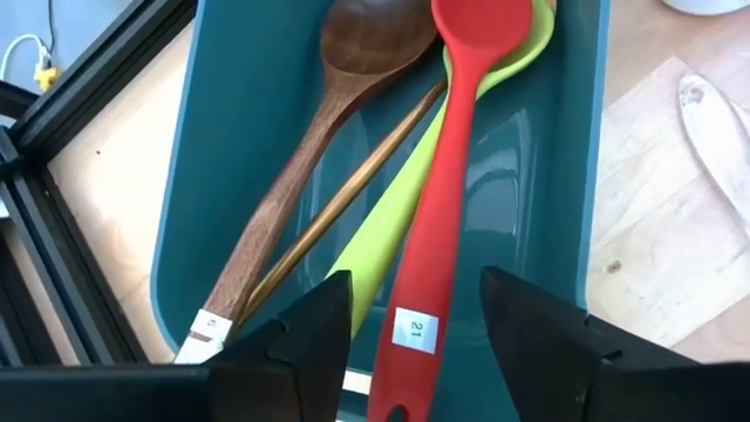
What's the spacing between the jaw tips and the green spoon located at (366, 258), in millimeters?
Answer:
16 millimeters
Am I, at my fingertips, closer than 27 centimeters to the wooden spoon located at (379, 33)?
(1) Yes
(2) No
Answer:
(1) Yes
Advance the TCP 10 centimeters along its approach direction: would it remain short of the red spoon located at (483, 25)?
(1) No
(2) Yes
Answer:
(1) No
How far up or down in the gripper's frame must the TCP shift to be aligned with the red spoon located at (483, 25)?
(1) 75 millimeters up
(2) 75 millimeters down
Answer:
(1) 75 millimeters up
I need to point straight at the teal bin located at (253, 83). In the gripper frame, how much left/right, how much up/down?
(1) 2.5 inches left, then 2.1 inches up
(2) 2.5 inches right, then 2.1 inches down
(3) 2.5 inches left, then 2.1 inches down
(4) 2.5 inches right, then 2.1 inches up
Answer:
(1) 2.5 inches left, then 2.1 inches up
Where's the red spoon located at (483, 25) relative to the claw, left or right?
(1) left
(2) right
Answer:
(2) right
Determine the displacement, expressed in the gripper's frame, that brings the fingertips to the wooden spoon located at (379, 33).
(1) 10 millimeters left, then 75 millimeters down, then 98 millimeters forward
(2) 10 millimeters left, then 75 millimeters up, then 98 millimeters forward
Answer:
(2) 10 millimeters left, then 75 millimeters up, then 98 millimeters forward
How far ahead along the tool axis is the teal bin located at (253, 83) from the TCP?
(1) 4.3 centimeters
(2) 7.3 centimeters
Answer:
(2) 7.3 centimeters
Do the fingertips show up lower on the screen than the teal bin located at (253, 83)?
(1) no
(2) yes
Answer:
(2) yes
